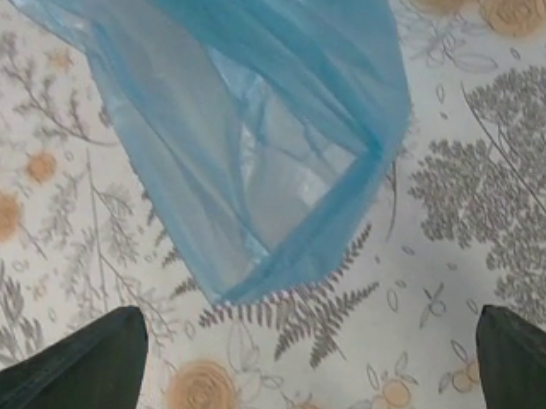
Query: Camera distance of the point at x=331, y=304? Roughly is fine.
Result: Somewhere near 0.31 metres.
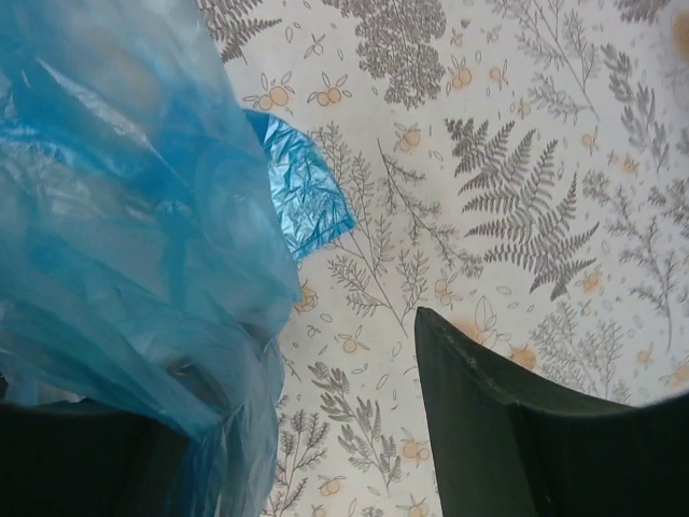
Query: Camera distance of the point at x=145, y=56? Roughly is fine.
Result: Somewhere near 0.26 metres.
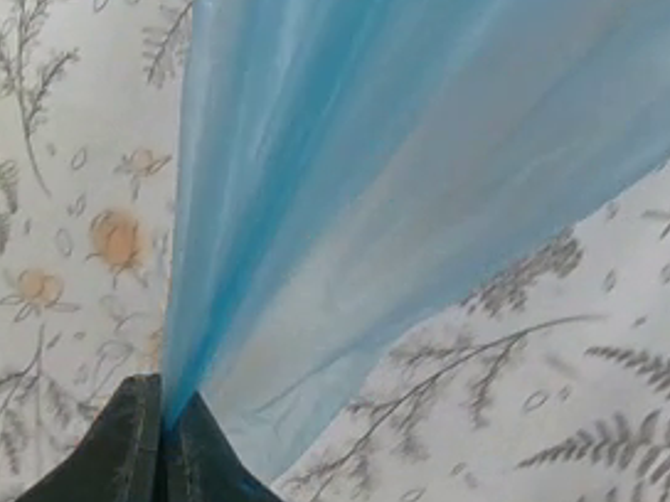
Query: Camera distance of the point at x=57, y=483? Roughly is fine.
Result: Somewhere near 0.10 metres.
